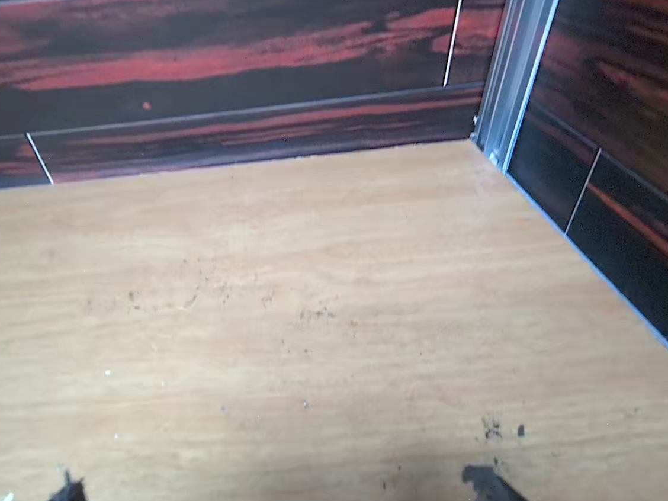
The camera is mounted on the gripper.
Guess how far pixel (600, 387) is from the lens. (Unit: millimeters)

229 millimeters.

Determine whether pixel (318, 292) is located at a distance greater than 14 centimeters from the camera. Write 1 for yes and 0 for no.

1

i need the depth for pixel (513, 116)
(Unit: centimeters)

Around 46.2 centimeters.

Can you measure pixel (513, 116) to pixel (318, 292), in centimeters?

That's roughly 31.1 centimeters.

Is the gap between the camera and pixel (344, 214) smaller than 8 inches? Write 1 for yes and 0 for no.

0

